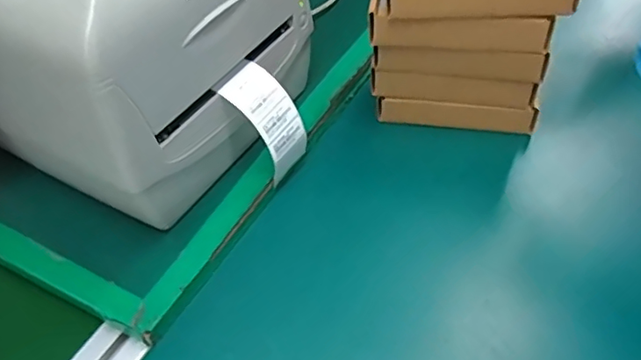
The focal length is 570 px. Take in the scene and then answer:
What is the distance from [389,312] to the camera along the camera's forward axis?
59.8 centimetres

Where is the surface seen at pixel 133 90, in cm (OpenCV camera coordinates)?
(-10.9, -5.2, 33.2)

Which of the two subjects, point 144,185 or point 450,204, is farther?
point 450,204

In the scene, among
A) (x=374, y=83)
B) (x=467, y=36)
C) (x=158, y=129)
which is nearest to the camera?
(x=158, y=129)

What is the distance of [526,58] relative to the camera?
425 mm

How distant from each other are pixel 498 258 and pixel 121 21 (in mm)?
393

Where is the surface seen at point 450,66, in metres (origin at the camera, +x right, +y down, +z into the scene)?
(0.100, -0.088, 0.443)

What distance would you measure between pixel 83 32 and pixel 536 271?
43.7 centimetres

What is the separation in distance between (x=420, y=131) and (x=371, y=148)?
4.4 cm

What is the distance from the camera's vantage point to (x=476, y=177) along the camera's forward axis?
0.500m

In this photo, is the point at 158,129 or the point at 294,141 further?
the point at 294,141

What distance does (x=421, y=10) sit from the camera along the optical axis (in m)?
0.404

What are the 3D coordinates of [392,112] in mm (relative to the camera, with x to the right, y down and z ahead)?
(62, -58, 490)

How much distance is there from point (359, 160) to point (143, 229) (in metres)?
0.191

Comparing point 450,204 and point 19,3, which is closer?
point 19,3

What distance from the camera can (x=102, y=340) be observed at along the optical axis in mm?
387

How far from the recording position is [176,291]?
381 mm

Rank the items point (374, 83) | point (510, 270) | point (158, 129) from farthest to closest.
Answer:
point (510, 270), point (374, 83), point (158, 129)

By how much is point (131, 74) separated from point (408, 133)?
249 millimetres

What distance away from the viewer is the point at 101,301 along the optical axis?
0.375 m

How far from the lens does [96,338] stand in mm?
387

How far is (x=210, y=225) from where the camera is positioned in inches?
16.33

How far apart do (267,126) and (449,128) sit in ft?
0.546
